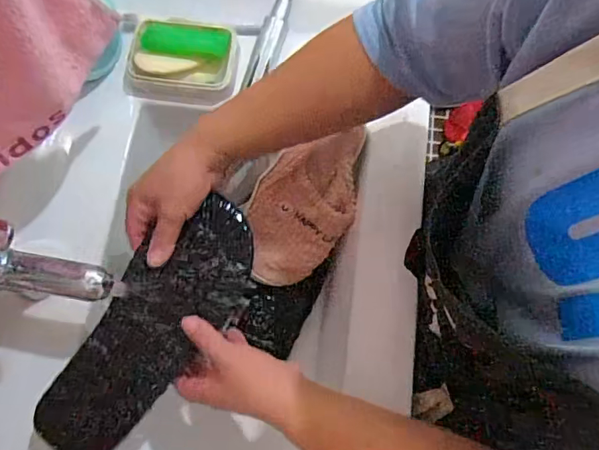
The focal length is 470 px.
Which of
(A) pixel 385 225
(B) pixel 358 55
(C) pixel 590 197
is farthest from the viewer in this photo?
(A) pixel 385 225

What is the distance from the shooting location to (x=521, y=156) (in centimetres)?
24.2

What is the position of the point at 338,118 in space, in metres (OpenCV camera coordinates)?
(0.034, -0.095, 0.420)

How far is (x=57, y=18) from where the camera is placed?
379 mm

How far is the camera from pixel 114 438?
428 millimetres

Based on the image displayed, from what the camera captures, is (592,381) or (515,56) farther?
(515,56)

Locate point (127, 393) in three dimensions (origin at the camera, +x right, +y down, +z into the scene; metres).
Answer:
(-0.158, 0.155, 0.437)

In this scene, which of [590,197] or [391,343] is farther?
[391,343]

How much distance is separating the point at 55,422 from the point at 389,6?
17.40 inches

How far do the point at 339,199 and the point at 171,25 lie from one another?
285 millimetres

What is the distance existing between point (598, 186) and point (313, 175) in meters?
0.357

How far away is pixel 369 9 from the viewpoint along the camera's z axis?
36.8 cm

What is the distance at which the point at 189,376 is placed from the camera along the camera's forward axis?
1.463 ft

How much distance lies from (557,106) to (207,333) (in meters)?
0.317

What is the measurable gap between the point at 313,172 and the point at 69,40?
278 mm

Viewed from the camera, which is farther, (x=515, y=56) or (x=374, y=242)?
(x=374, y=242)

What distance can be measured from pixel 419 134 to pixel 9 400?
51.2cm

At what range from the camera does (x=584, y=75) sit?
0.687 feet

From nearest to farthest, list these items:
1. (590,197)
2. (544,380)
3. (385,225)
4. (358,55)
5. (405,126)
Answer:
(590,197) → (544,380) → (358,55) → (405,126) → (385,225)

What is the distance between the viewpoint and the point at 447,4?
316 millimetres

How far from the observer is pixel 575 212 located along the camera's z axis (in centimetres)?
22.8

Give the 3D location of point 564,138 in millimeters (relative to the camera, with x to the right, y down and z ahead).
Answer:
(123, -40, 221)

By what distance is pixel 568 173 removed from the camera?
225 millimetres
